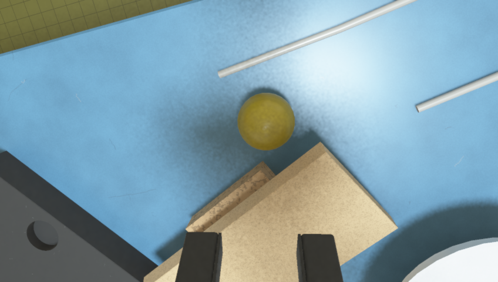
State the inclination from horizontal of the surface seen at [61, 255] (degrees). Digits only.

0

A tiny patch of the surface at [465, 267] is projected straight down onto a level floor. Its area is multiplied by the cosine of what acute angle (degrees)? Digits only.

4

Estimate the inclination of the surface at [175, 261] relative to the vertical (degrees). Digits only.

20

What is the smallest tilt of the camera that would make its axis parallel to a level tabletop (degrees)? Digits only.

73

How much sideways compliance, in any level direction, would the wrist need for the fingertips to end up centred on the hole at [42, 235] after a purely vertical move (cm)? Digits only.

20

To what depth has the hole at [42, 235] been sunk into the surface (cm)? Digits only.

1

